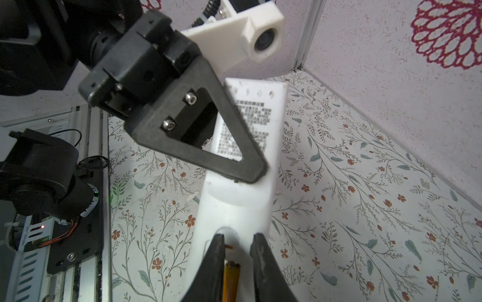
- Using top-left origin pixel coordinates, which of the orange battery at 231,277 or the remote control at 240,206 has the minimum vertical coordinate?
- The remote control.
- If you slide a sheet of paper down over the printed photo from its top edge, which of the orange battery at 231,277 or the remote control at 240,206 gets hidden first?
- The remote control.
